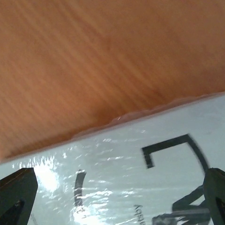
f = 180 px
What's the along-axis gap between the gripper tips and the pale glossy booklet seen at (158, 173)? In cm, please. 3.2 centimeters
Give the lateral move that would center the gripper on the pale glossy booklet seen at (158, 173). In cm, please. 2.8 centimeters to the right
